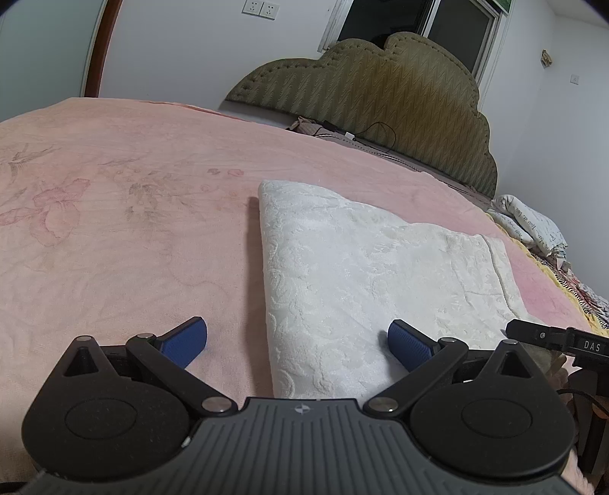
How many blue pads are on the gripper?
There are two blue pads on the gripper.
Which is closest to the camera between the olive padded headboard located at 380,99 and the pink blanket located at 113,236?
The pink blanket
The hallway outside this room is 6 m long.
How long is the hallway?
The hallway is 6 m long.
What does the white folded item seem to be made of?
It seems to be made of textured fabric.
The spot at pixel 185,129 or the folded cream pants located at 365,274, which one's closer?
The folded cream pants located at 365,274
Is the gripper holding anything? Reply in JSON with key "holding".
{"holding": "no"}
